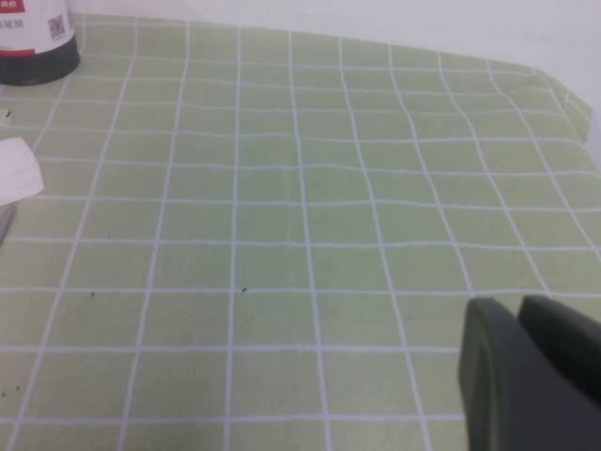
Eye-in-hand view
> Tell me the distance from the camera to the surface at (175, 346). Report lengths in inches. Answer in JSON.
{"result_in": 9.5}
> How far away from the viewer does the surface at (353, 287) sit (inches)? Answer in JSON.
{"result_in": 10.9}
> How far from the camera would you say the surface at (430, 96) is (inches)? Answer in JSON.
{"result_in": 16.7}
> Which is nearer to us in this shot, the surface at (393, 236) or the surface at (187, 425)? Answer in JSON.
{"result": "surface at (187, 425)"}
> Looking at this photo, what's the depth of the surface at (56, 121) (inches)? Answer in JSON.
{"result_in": 14.0}
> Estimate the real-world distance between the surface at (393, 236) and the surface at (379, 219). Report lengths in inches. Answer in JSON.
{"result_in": 0.6}
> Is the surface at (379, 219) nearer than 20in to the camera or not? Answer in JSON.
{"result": true}
